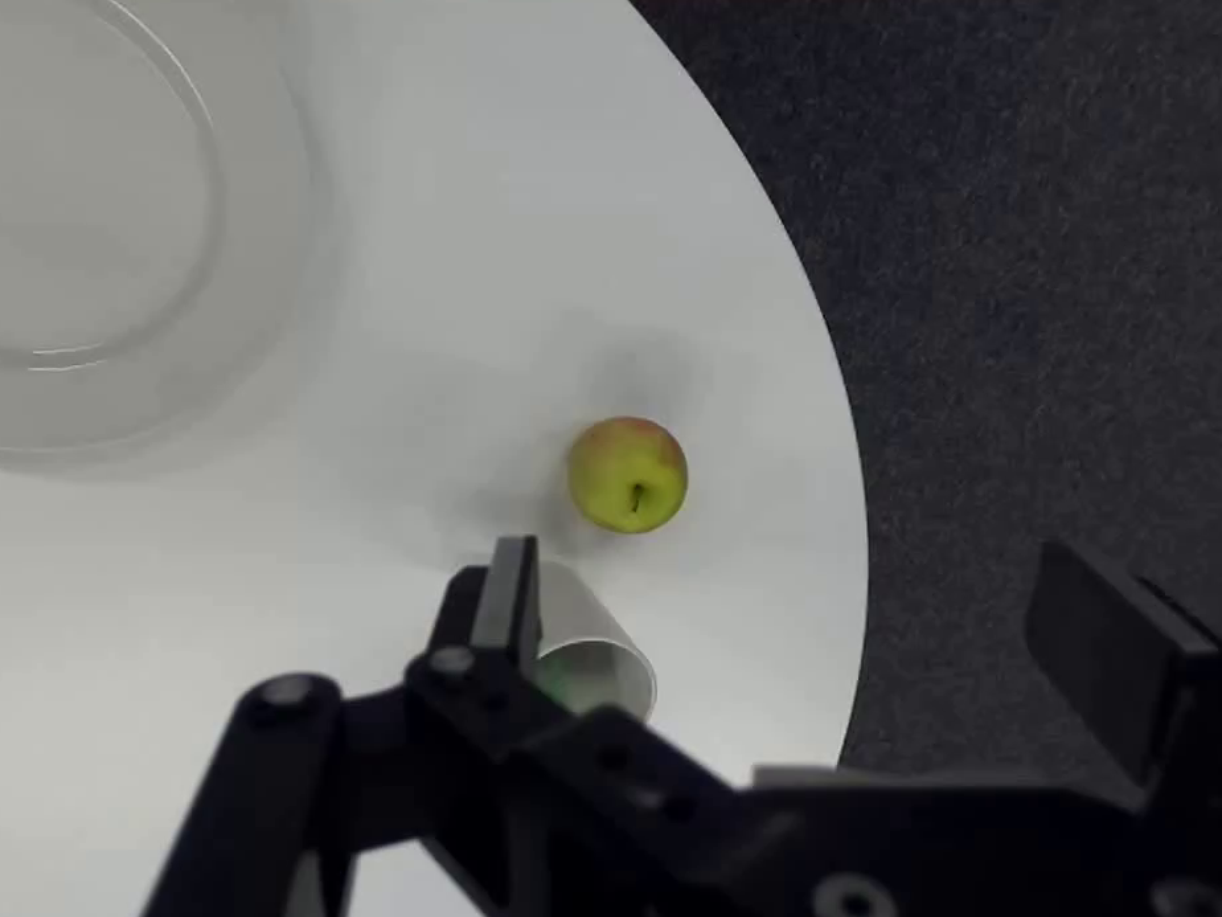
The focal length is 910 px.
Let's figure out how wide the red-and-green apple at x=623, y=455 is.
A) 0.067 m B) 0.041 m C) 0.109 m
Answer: A) 0.067 m
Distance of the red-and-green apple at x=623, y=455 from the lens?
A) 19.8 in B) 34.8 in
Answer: A) 19.8 in
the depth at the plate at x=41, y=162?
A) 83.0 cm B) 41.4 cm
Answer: B) 41.4 cm
